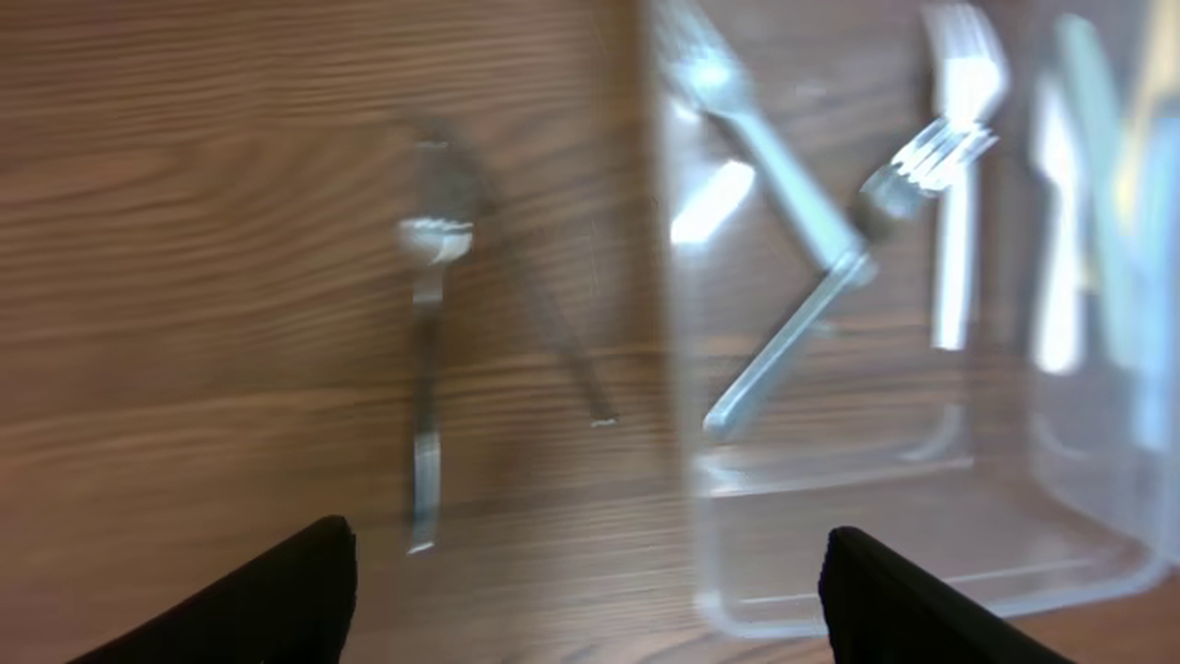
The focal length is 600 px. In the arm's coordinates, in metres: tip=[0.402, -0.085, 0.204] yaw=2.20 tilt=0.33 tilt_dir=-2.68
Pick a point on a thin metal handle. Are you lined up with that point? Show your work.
Thin metal handle: at (734, 408)
Spot straight below the gripper: (565, 346)
Offset right in the image ≈ 0.089 m
Offset up in the image ≈ -0.033 m
Image right, in the arm's axes = (cos(yaw), sin(yaw)) = (cos(2.20), sin(2.20)) = (-0.589, 0.808)
Image up, in the arm's axes = (-sin(yaw), cos(yaw)) = (-0.808, -0.589)
Move = offset right · image right + offset up · image up = 0.089 · (-0.589, 0.808) + (-0.033) · (-0.808, -0.589) = (-0.026, 0.091) m
Target = tip + move = (0.402, -0.085) + (-0.026, 0.091) = (0.376, 0.006) m
Distance to move = √((-0.026)² + 0.091²) = 0.095 m
Lined up (within 0.02 m)? 0.095 ≥ 0.02, so no
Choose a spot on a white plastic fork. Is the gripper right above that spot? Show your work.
White plastic fork: at (965, 45)
Spot straight below the gripper: (565, 346)
Offset right in the image ≈ 0.196 m
Offset up in the image ≈ 0.153 m
Image right, in the arm's axes = (cos(yaw), sin(yaw)) = (cos(2.20), sin(2.20)) = (-0.589, 0.808)
Image up, in the arm's axes = (-sin(yaw), cos(yaw)) = (-0.808, -0.589)
Move = offset right · image right + offset up · image up = 0.196 · (-0.589, 0.808) + 0.153 · (-0.808, -0.589) = (-0.239, 0.068) m
Target = tip + move = (0.402, -0.085) + (-0.239, 0.068) = (0.163, -0.017) m
Distance to move = √((-0.239)² + 0.068²) = 0.248 m
Lined up (within 0.02 m)? 0.248 ≥ 0.02, so no
